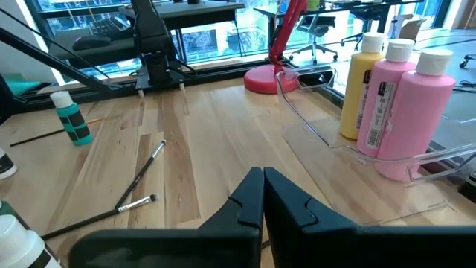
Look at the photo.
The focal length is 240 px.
In 'the white cap @ (435,56) is ___ the camera than the small teal bottle @ (68,112)', which phrase, farther from or closer to, would make the sentence right?
Closer to
Moving straight from the camera at a steady speed, which of the small teal bottle @ (68,112) or the white cap @ (435,56) would be reached later?
The small teal bottle
If the camera panned left, would the white cap @ (435,56)'s distance from the centre of the view grow?
Yes
To make the white cap @ (435,56) bump the small teal bottle @ (68,112) by a sideways shove, should the shove go rightward or leftward, as the camera sees it?
Leftward
